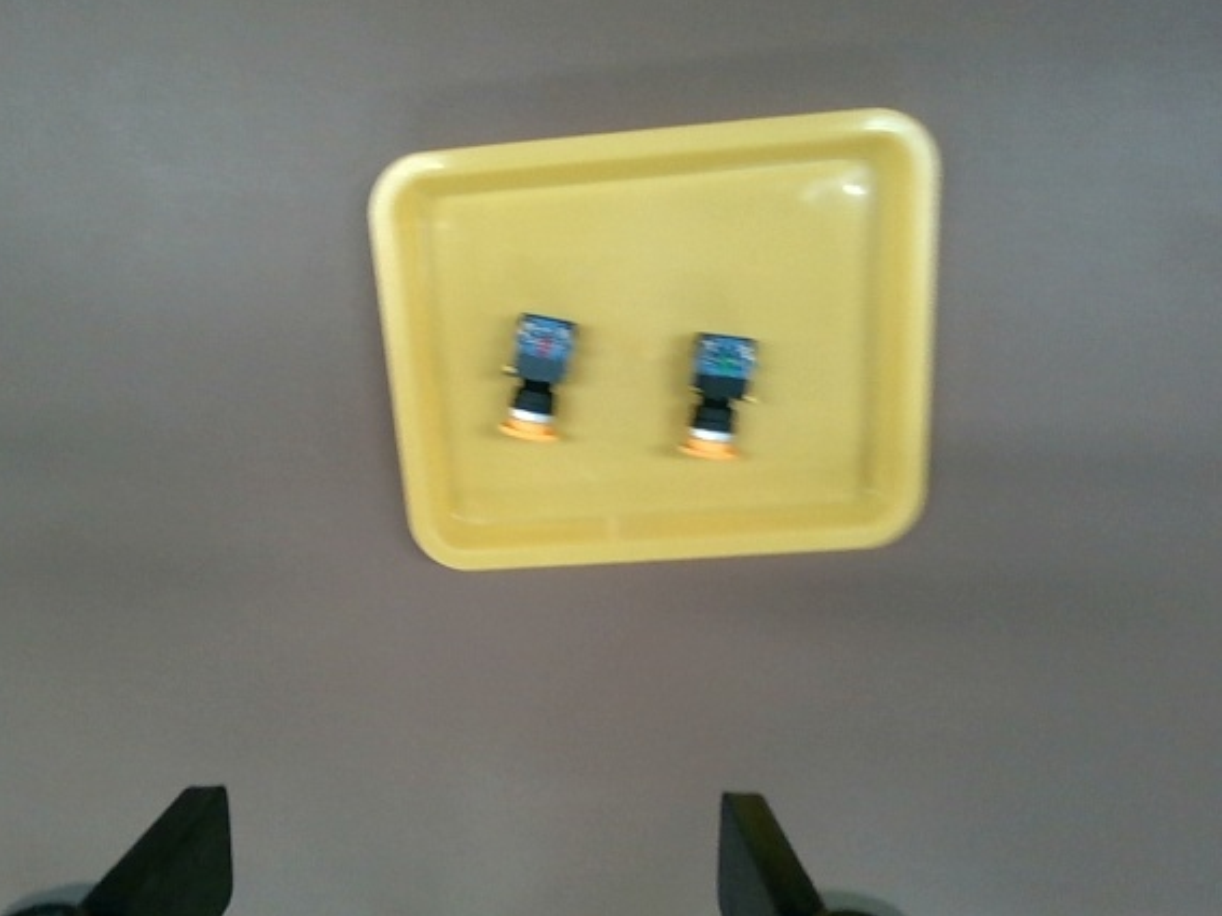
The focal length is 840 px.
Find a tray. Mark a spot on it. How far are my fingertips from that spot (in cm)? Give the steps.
Where the fingertips would meet: pixel (482, 811), depth ≈ 16.4 cm
Tray: pixel (878, 505), depth ≈ 54.6 cm
Ahead = object depth − fingertip depth = 54.6 − 16.4 = 38.2 cm
Right of the fingertips ≈ 23.4 cm
Down from the fingertips ≈ -6.1 cm
Straight-line distance = √(ahead² + right² + down²) = √(38.2² + 23.4² + (-6.1)²) = 45.2 cm
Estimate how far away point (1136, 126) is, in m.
0.488
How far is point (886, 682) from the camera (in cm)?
59.4
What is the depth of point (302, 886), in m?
0.677
